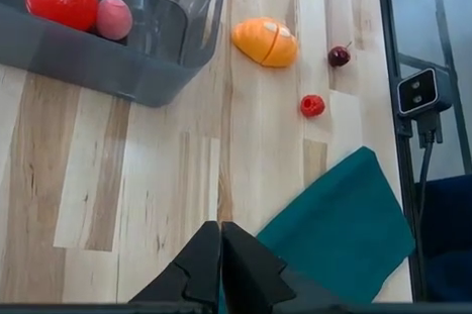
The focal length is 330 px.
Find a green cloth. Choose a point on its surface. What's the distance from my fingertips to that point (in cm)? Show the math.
Where the fingertips would meet: pixel (225, 239), depth ≈ 11.0 cm
Green cloth: pixel (340, 237), depth ≈ 32.5 cm
Forward = object depth − fingertip depth = 32.5 − 11.0 = 21.5 cm
Right of the fingertips ≈ 13.4 cm
Down from the fingertips ≈ 3.7 cm
Total distance = √(forward² + right² + down²) = √(21.5² + 13.4² + 3.7²) = 25.6 cm
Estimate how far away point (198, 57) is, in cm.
24.6
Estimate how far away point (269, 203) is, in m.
0.317
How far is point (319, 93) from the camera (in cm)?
37.3
